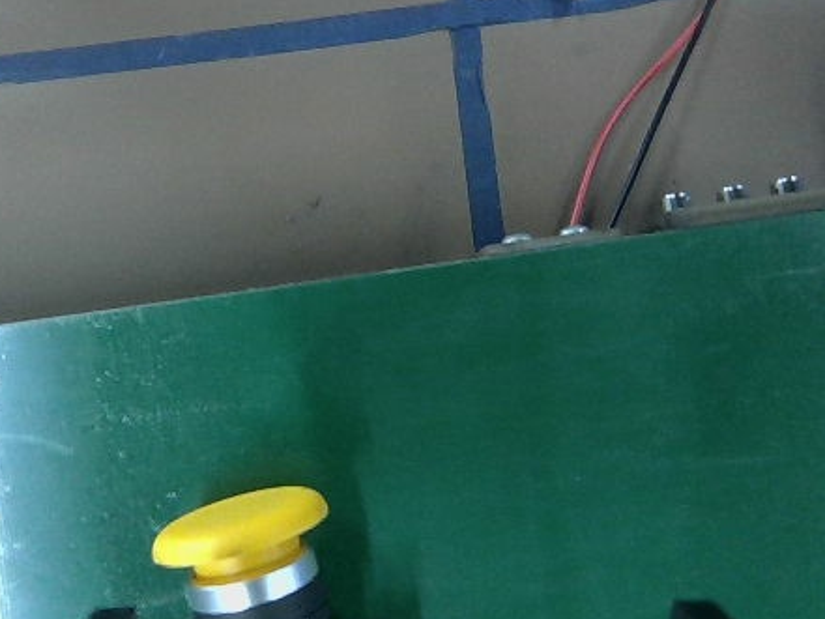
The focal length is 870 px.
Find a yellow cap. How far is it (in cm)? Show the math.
Pixel: (232, 539)
Opposite edges: (161, 564), (326, 509)
Apparent size = √((326 - 161)² + (564 - 509)²) = 174 px
Real size ≈ 3.9 cm
Distance from the camera = focal length · real size / apparent size = 870 · 3.9 / 174 = 19.5 cm
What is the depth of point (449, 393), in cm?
21.1
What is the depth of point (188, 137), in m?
0.29
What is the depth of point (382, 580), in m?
0.21
